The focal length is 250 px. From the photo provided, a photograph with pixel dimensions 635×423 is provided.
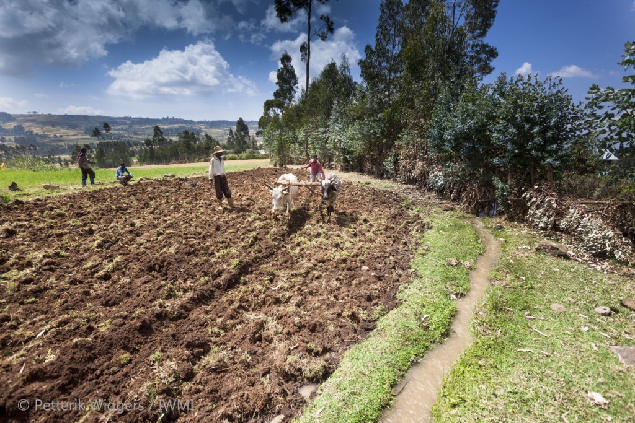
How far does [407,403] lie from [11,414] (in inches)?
160

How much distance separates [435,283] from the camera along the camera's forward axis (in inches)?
193

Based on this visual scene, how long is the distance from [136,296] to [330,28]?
1243 inches

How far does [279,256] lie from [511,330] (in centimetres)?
441

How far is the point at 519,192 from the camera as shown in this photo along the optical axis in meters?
7.72

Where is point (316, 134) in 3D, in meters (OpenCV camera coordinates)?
(-0.08, -6.89, 22.41)

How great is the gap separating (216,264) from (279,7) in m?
30.4

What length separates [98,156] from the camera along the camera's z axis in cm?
5931

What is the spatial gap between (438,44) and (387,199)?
9.27 m

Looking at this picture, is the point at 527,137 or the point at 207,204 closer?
the point at 527,137

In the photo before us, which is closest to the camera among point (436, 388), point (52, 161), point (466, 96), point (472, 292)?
point (436, 388)

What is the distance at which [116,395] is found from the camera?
108 inches

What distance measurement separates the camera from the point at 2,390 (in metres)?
2.63

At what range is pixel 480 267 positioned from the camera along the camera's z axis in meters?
5.54

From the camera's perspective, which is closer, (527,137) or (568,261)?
(568,261)

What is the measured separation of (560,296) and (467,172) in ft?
19.4

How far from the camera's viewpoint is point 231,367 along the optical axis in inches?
124

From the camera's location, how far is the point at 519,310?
409 centimetres

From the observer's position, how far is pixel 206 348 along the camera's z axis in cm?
343

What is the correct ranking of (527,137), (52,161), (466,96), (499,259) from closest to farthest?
(499,259) → (527,137) → (466,96) → (52,161)

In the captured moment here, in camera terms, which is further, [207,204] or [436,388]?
[207,204]

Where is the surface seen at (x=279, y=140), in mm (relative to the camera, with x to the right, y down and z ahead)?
(-4048, -7569, 26531)

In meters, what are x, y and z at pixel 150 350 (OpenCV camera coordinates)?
(-2.19, 1.83, 3.29)
